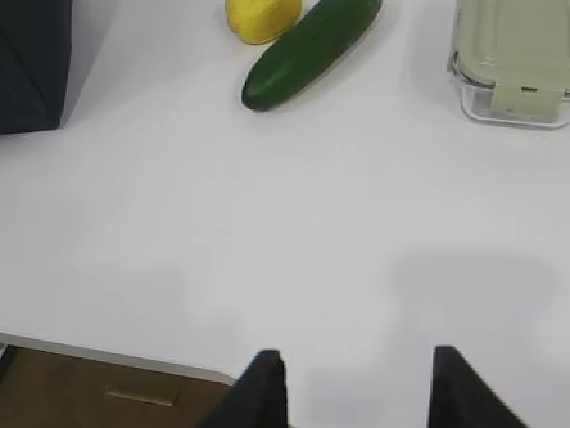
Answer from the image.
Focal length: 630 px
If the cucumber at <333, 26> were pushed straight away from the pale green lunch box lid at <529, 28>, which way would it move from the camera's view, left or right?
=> left
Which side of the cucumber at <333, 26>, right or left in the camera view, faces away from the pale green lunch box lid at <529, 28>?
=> left
